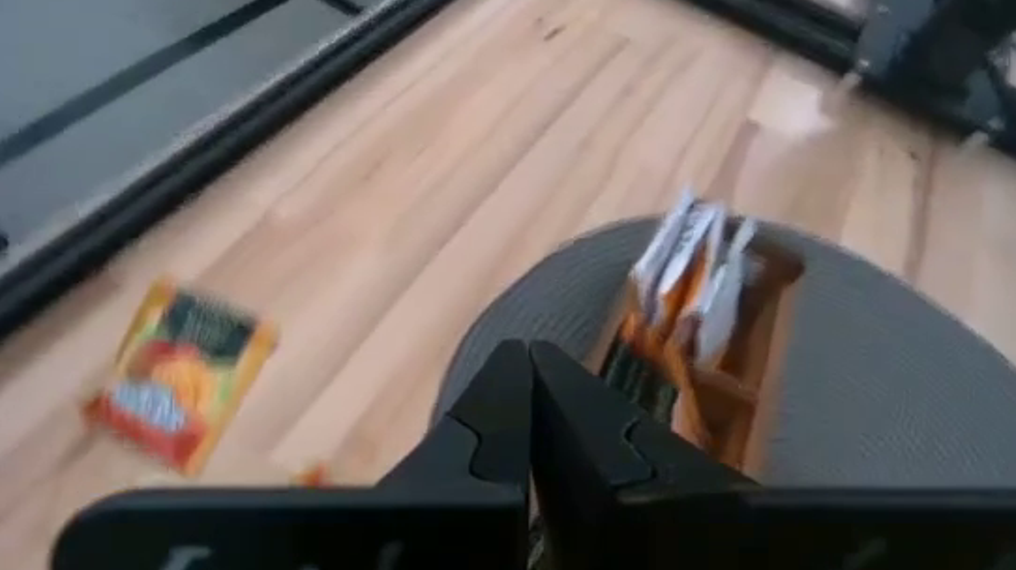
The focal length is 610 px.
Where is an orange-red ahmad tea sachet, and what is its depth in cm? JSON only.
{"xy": [195, 347], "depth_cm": 28.9}
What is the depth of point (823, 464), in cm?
31.1
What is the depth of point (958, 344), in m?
0.369
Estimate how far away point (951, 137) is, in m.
0.498
